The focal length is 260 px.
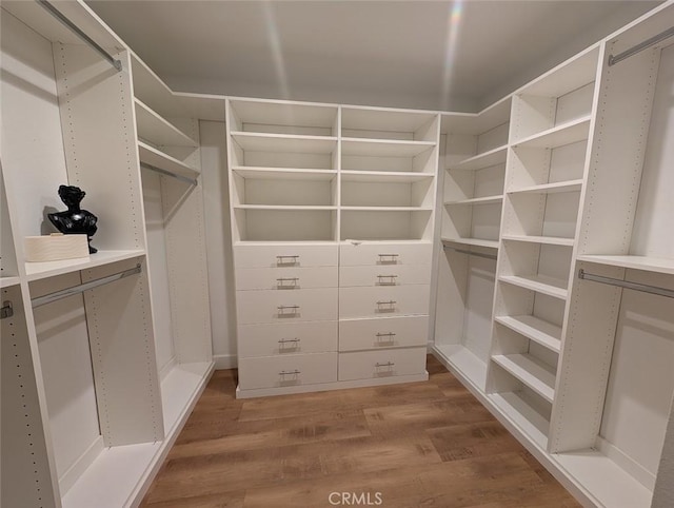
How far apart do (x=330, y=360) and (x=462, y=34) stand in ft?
7.81

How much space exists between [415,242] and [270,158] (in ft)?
4.54

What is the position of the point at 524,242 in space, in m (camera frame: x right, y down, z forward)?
(1.29, -0.08, 1.81)

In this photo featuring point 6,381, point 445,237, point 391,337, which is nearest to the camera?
point 6,381

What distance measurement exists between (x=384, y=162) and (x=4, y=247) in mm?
2279

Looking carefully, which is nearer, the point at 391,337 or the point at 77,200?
the point at 77,200

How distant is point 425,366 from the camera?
2.41m

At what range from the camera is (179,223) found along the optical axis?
215cm

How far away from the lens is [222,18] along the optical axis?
1.50 meters

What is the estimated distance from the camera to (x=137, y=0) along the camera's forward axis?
1.37 m

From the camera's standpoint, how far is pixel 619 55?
1155 millimetres

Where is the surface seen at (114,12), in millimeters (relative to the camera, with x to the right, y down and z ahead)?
(-1218, -1321, 1441)

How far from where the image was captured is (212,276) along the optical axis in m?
2.32

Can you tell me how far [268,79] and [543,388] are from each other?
9.31 feet

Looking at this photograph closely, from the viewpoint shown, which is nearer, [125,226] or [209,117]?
[125,226]

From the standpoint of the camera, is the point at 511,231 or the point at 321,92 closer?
the point at 511,231

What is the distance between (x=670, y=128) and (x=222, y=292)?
2925 millimetres

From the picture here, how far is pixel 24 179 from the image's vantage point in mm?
1044

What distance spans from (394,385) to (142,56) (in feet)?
10.1

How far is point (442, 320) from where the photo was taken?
8.72 feet

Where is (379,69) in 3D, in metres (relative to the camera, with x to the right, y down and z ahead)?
(0.32, -1.40, 1.99)

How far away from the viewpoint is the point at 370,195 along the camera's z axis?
240 cm

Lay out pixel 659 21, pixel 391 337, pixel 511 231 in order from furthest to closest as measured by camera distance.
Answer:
pixel 391 337 > pixel 511 231 > pixel 659 21
